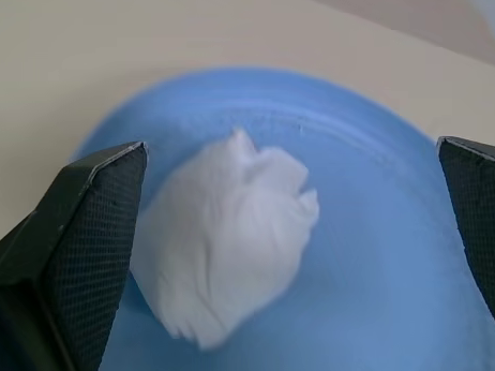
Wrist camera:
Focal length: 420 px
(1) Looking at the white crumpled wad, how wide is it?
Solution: Roughly 0.066 m.
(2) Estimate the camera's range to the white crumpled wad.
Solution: Roughly 0.160 m.
